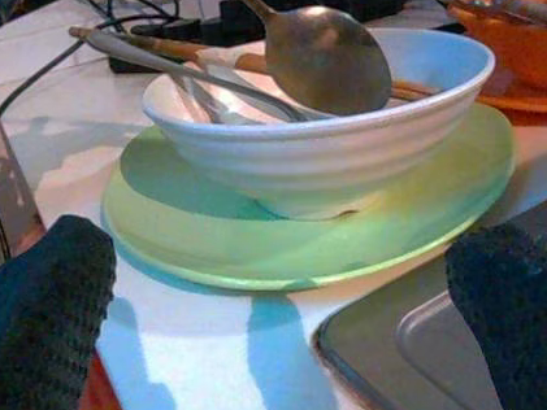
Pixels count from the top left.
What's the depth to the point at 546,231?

22.2 centimetres

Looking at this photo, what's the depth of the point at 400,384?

16.3 centimetres

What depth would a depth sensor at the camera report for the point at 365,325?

18.7 centimetres

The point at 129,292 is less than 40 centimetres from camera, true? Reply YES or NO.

YES

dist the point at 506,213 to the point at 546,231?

2.0 centimetres

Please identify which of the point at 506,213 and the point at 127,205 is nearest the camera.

The point at 506,213

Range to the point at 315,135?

17.7 centimetres

